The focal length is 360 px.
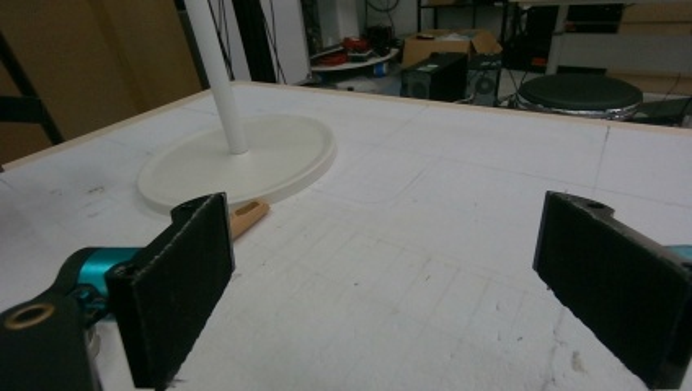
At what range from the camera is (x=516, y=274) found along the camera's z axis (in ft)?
0.700

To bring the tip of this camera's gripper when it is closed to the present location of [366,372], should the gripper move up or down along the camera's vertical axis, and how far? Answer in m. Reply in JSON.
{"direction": "down", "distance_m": 0.080}

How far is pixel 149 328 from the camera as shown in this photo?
61mm

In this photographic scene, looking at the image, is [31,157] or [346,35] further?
[346,35]

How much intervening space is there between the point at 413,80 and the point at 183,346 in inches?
70.39

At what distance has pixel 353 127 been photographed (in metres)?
0.434

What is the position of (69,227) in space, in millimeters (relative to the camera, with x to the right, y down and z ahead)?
(-249, 29, 317)

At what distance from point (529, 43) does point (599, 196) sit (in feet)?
8.340

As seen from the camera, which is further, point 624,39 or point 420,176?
point 624,39

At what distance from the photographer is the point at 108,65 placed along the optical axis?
1783 mm

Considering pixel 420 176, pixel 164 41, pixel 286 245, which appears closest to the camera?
pixel 286 245

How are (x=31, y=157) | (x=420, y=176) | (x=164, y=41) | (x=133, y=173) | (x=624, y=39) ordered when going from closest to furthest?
(x=420, y=176)
(x=133, y=173)
(x=31, y=157)
(x=624, y=39)
(x=164, y=41)

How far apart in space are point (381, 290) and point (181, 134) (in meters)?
0.394

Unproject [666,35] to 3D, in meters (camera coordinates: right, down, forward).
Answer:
(1.353, -0.676, 1.490)

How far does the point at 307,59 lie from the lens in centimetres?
271.1

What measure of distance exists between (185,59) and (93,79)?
49.4 cm

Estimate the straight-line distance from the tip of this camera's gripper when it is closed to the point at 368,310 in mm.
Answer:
109

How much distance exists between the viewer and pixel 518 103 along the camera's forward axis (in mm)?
1061

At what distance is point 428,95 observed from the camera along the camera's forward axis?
169.4 centimetres

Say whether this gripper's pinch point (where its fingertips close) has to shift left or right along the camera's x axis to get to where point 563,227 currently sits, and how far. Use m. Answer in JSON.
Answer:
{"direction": "right", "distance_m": 0.042}

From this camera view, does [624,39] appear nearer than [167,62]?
Yes

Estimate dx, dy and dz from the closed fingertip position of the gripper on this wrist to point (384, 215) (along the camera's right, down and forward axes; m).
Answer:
(0.021, 0.010, 0.166)

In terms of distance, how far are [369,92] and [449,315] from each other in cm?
264.8

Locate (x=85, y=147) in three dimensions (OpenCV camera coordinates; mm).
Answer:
(-359, -66, 486)

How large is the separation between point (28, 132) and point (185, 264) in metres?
2.050

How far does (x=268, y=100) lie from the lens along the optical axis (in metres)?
0.571

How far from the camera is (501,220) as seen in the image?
257 mm
